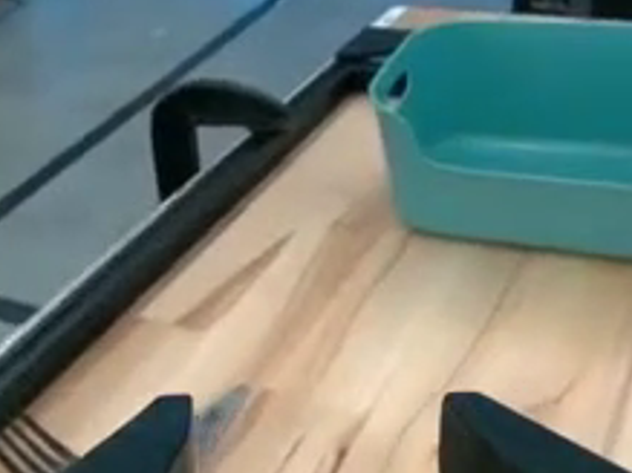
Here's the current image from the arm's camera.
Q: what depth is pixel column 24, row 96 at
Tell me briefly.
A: Pixel column 24, row 96 sits about 9.4 feet away.
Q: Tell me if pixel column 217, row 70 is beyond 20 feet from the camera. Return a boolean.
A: false
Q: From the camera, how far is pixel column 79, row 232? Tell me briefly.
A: Roughly 7.1 feet from the viewpoint.
